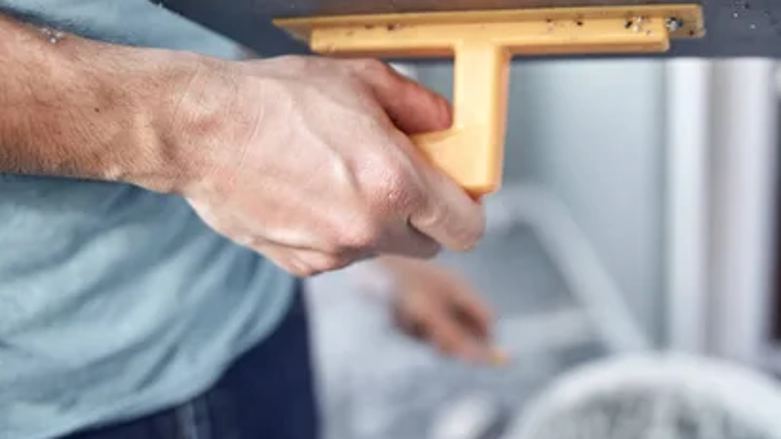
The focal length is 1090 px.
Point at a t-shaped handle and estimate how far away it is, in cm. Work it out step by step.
Position in the image: (493, 59)
Endpoints: (280, 25), (702, 33)
Size in the image = √((702 − 280)² + (33 − 25)²) = 422 px
True size ≈ 17.5 cm
Depth = focal length × true size ÷ size in the image = 1090 × 17.5 ÷ 422 = 45.2 cm
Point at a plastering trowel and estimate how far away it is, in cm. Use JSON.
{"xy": [512, 27], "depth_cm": 44.5}
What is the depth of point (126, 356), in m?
0.533
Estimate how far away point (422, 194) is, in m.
0.435
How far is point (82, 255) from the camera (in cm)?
50.8
